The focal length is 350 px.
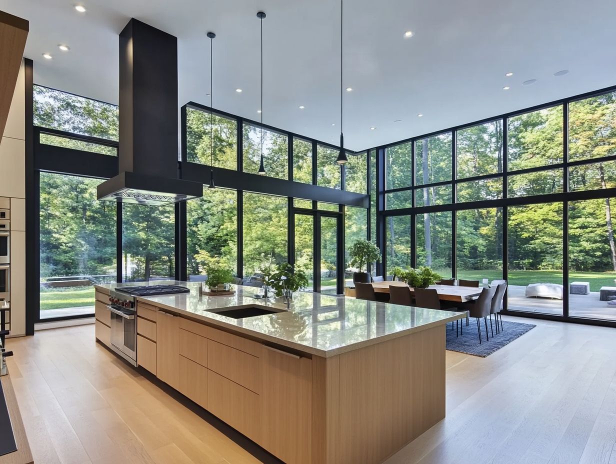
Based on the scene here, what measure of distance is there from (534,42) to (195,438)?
19.9 feet

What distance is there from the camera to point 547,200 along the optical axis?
23.1 feet

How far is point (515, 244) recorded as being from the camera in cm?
746

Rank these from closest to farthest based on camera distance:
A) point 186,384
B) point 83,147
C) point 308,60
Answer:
1. point 186,384
2. point 308,60
3. point 83,147

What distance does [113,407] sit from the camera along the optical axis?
314cm

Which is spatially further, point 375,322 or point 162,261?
point 162,261

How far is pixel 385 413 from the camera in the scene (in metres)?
2.35

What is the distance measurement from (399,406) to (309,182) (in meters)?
7.16

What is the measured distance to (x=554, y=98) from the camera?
6684 millimetres

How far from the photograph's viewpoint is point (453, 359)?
4535 millimetres

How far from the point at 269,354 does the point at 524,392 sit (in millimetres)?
2830

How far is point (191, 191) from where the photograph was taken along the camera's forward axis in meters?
4.20

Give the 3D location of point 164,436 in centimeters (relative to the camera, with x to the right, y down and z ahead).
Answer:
(-109, 155, 267)

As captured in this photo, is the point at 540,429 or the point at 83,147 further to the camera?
the point at 83,147

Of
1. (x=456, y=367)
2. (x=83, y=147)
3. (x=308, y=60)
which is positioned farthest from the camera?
(x=83, y=147)

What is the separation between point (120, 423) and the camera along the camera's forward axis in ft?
9.38

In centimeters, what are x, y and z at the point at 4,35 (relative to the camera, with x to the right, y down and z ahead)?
(-51, -33, 60)

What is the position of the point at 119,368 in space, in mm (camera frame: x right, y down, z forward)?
(-2214, 1603, 4137)

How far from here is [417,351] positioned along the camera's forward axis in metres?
2.63

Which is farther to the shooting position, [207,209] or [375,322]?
[207,209]

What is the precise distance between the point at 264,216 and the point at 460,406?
573 cm

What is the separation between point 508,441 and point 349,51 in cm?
481

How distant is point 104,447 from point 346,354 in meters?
1.94
